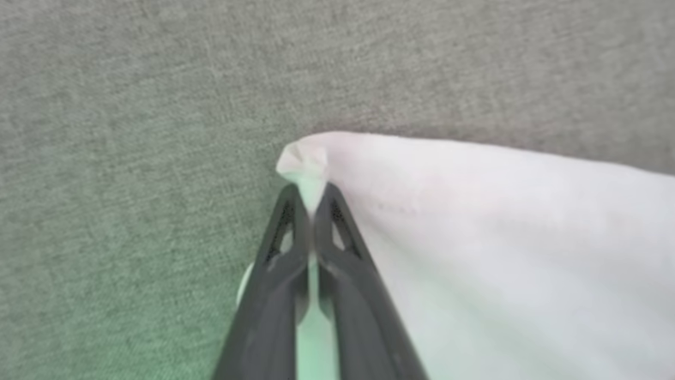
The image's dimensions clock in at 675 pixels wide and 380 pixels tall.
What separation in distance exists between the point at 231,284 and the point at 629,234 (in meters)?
0.117

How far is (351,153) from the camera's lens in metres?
0.120

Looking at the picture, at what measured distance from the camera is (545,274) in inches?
5.03

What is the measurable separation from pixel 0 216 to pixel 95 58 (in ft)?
0.179

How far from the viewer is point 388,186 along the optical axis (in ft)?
0.387

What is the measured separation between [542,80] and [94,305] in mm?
152

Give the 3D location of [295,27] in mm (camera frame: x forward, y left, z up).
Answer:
(122, 13, 50)

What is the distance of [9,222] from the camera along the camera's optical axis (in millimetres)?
120

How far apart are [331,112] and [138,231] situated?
6.7 centimetres

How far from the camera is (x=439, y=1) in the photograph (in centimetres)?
12.7

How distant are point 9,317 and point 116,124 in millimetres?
66

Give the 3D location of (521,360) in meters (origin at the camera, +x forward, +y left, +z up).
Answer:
(0.130, -0.052, -0.048)

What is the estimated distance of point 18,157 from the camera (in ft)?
0.387

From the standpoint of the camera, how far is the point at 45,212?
0.120 metres

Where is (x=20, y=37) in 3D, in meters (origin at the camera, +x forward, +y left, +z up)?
(0.115, 0.096, 0.045)

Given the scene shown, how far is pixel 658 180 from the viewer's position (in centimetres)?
13.2

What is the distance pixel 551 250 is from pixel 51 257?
14.5 centimetres

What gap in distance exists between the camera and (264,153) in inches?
4.89
